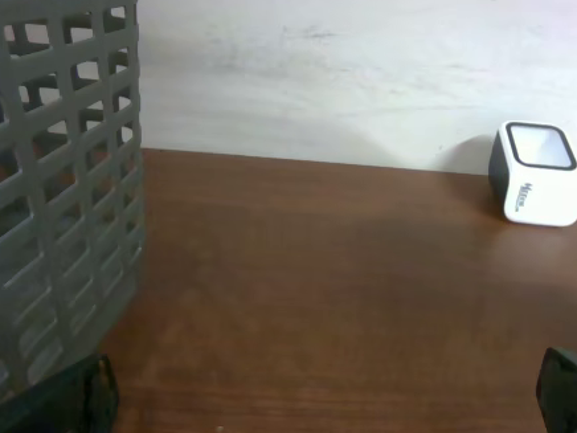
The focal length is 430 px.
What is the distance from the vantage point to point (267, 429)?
0.879ft

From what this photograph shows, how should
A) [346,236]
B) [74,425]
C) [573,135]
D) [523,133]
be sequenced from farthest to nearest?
[573,135] → [523,133] → [346,236] → [74,425]

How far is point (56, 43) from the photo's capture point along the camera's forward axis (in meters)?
0.214

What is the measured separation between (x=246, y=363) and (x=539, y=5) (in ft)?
1.747

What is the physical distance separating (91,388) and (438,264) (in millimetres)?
379

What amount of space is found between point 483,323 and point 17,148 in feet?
1.113

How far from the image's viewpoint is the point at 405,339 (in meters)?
0.332

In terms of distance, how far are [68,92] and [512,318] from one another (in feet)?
1.184

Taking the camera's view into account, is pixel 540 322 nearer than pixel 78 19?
No

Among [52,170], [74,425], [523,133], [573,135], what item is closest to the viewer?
[74,425]

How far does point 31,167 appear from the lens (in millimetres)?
209

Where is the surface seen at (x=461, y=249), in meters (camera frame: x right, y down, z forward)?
(0.184, 0.035, 0.441)

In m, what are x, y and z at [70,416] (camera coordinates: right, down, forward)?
(-0.040, 0.037, 0.083)

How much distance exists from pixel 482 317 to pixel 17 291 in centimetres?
32.9

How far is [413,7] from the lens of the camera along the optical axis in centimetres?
52.4

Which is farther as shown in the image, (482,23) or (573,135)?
(573,135)

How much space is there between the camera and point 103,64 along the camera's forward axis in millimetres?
258

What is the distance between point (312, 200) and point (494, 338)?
26.8cm

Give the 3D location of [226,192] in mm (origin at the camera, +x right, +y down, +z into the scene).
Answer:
(-74, -29, 543)

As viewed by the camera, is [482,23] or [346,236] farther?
[482,23]

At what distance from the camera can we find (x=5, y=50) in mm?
185

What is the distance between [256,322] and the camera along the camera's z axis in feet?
1.144

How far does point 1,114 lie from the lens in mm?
214
